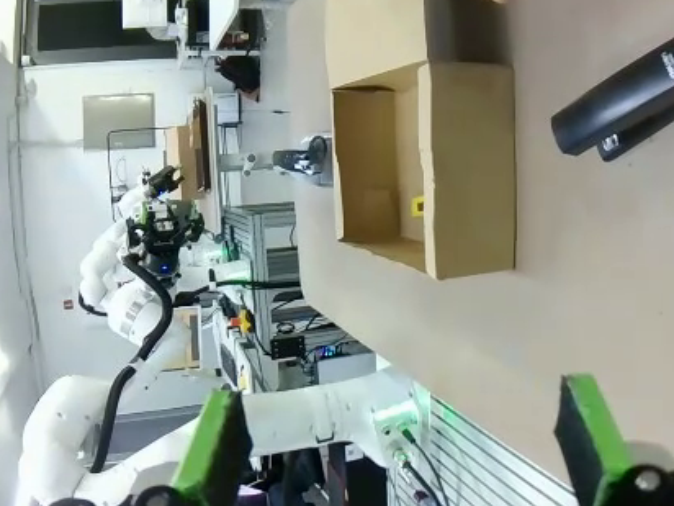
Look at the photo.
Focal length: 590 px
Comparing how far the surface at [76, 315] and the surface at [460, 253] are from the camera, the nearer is the surface at [460, 253].
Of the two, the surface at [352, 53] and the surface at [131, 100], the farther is the surface at [131, 100].
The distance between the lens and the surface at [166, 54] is 6.02 m.
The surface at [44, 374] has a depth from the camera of 5.87 m.
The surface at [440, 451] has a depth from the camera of 0.96 m.
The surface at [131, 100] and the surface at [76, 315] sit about 2.37 m from each other.
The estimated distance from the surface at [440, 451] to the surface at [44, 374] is 6.05 m.
